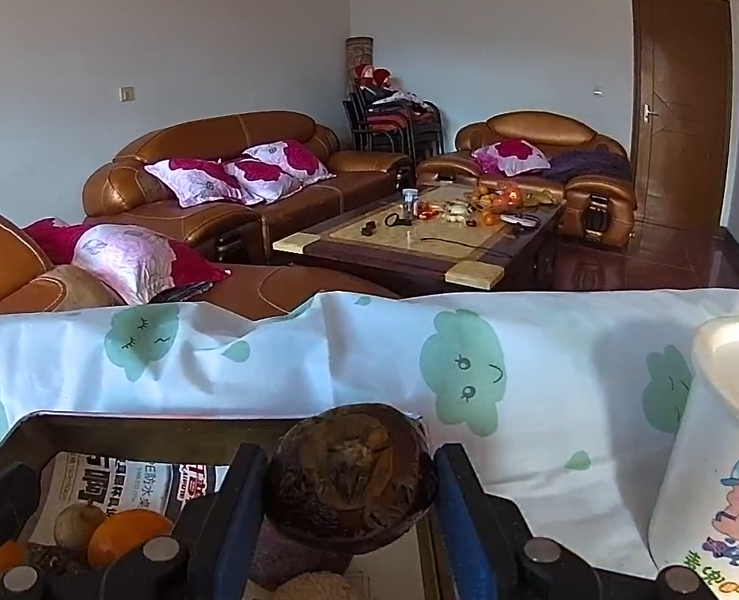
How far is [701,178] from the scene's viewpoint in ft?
11.175

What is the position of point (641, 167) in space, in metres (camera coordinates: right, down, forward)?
(2.350, -1.175, 3.627)

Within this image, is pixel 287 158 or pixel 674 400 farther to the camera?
pixel 287 158

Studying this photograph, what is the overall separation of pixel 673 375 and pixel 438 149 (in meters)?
4.241

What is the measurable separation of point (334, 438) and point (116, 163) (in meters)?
2.748

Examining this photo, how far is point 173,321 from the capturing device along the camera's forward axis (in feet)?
0.868

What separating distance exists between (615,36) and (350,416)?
443.7cm

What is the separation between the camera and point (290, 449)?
0.364 ft

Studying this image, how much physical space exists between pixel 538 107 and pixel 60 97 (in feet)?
11.777

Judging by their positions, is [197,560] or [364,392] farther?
[364,392]

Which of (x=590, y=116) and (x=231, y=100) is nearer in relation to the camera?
(x=231, y=100)

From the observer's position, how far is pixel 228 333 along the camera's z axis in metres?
0.253

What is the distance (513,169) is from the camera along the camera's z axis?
10.565 ft

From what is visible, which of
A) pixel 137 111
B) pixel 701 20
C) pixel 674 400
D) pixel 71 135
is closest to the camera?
pixel 674 400

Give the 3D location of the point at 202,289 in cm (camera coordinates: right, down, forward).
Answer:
(-50.6, -3.5, 141.5)

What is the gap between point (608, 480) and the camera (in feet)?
0.692

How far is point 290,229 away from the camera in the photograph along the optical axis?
7.979 feet

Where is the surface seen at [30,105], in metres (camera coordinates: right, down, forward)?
(-1.713, -1.038, 1.902)

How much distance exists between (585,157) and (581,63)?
1066mm

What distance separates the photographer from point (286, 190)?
2670mm

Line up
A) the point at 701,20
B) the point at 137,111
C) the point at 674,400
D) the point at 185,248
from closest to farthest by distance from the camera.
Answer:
the point at 674,400
the point at 185,248
the point at 137,111
the point at 701,20

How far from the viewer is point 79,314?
0.255m

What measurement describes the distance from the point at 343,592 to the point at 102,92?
2904 mm
